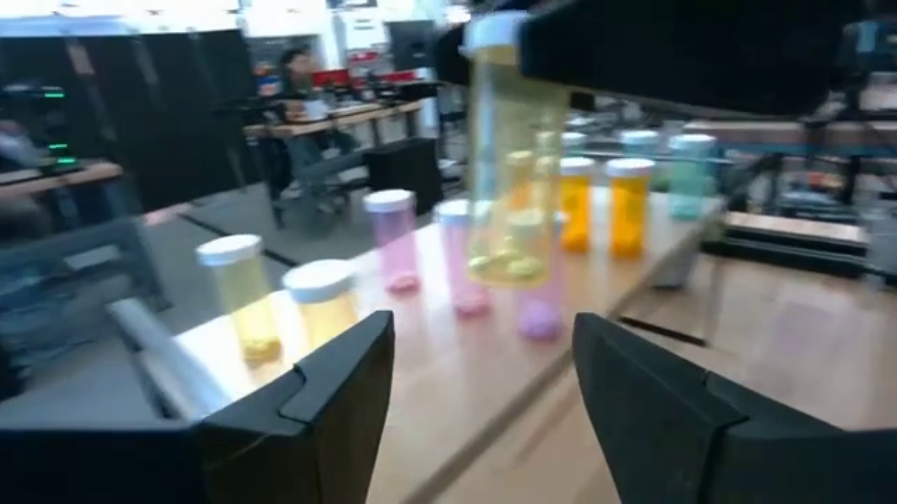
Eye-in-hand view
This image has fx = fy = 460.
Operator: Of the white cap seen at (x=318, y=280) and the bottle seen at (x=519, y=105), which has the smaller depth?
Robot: The bottle.
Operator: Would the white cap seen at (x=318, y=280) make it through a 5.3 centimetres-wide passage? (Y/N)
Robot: Y.
